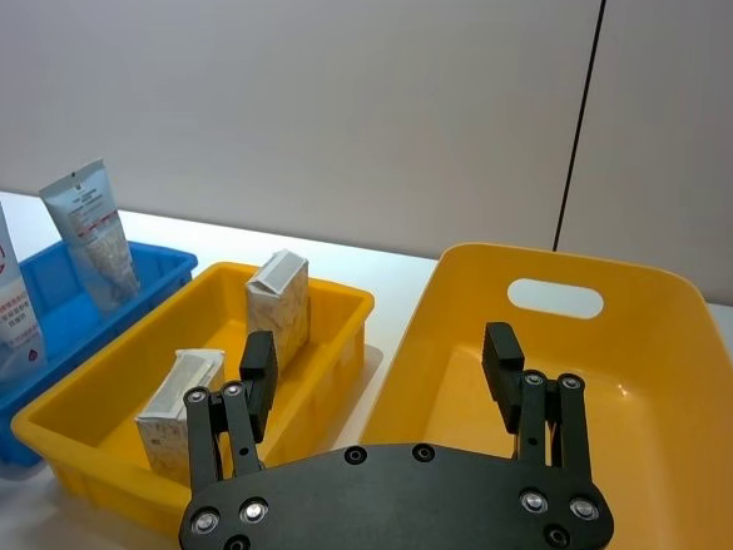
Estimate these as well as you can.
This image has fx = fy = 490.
Checking: how far is point (728, 298) from my camera right now? I need it in millimeters. No need to be exact. Leave out the unit.
=> 578
How far away from the viewer does point (424, 212) sit? I need it in millimeters. No need to be exact. Leave out the unit.
=> 644
Determine whether point (469, 90) is positioned at a distance of less than 300 millimetres from the camera.
=> No
camera to point (588, 62) distance pls
I need it in millimeters. No need to be exact. Leave out the unit.
=> 488
